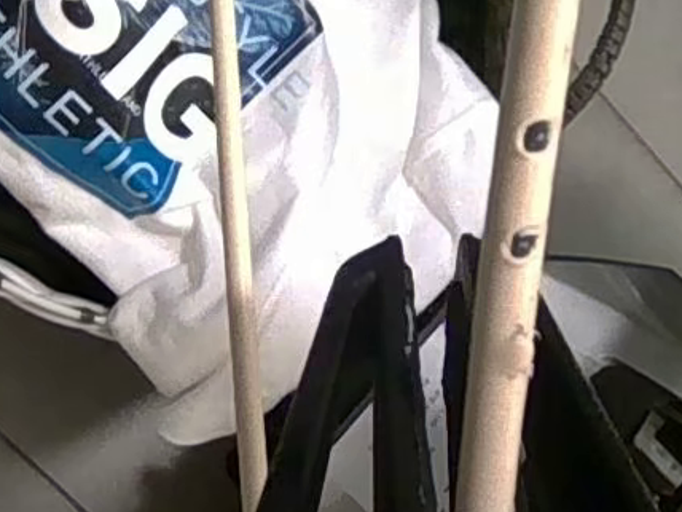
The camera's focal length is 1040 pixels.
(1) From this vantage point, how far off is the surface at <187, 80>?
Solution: 45.1 cm
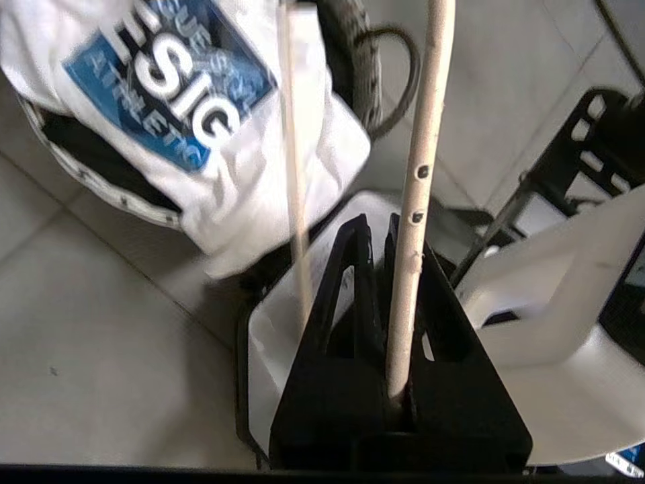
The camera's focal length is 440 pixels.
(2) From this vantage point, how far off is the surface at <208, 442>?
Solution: 77.0 cm
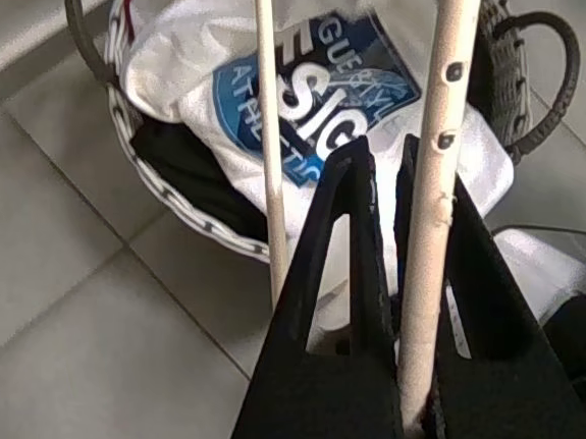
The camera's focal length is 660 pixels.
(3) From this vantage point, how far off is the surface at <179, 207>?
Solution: 53.5 cm
